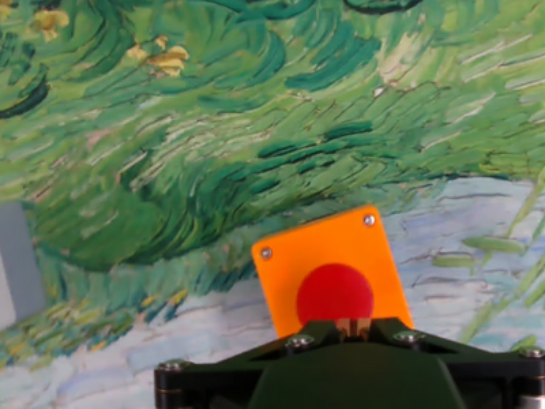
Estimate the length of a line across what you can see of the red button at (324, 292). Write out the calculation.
True span ≈ 3.7 cm
Endpoints: (297, 295), (370, 288)
Span in the image = √((370 - 297)² + (295 - 288)²) = 73 px
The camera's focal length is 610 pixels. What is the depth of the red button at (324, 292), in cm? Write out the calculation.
Distance from the camera = focal length · true span / span in the image = 610 · 3.7 / 73 = 30.9 cm
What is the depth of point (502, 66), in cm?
40.0
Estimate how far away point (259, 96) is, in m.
0.40
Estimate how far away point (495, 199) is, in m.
0.40
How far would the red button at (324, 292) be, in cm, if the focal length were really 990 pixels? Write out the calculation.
Distance from the camera = focal length · true span / span in the image = 990 · 3.7 / 73 = 50.2 cm
